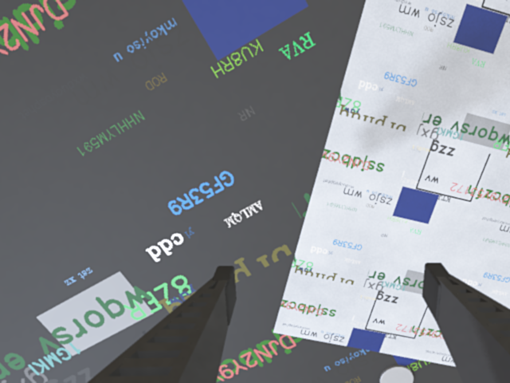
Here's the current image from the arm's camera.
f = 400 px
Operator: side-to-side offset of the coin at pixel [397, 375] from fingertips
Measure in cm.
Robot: right 5.3
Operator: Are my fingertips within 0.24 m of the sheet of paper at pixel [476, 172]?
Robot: Yes
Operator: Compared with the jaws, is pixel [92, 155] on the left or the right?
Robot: left
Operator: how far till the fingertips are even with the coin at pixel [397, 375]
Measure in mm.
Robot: 87
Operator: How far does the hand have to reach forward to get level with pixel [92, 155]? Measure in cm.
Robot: 7.9
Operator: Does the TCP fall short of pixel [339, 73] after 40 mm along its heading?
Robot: Yes
